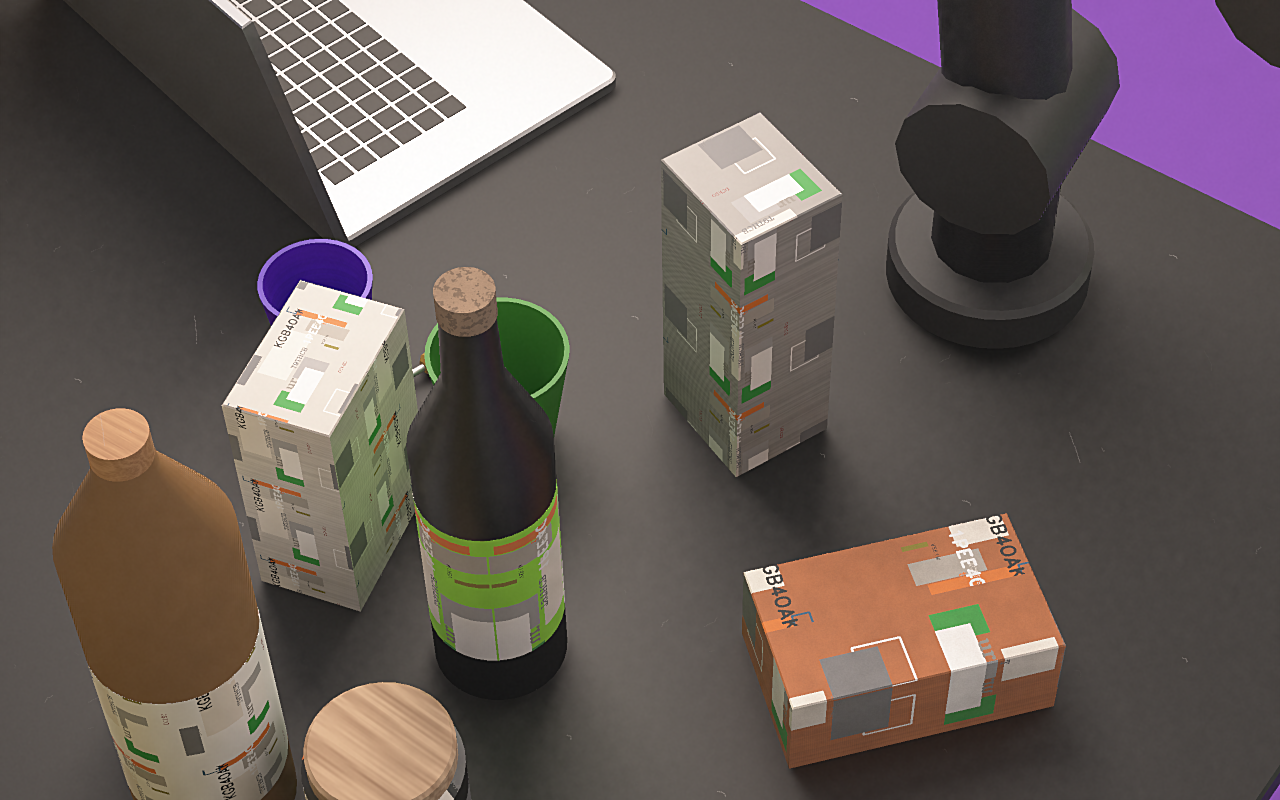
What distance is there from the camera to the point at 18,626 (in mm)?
1436

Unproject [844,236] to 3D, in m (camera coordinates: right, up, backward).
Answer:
(0.134, 0.107, -1.623)

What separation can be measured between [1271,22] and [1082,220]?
0.361m

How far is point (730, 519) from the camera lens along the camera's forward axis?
1.477 meters

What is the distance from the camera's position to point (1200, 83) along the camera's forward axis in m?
2.974

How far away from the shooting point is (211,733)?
124.6 cm

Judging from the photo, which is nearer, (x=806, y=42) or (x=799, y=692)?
(x=799, y=692)

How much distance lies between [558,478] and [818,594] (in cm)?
20.7

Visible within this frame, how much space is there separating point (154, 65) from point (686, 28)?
14.57 inches

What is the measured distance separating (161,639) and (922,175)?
0.558 metres

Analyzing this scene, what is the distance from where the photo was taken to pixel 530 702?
1397mm

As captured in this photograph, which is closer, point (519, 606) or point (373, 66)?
point (519, 606)

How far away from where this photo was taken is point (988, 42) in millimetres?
1404

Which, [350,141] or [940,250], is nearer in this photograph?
[940,250]

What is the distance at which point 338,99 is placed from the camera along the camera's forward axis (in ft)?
5.561

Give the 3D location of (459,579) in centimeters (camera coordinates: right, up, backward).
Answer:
(-9.5, -9.5, -131.4)

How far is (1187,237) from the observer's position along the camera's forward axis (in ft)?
5.308

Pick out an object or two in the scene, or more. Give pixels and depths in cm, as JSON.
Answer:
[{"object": "bottle", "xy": [486, 506], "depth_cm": 126.1}]
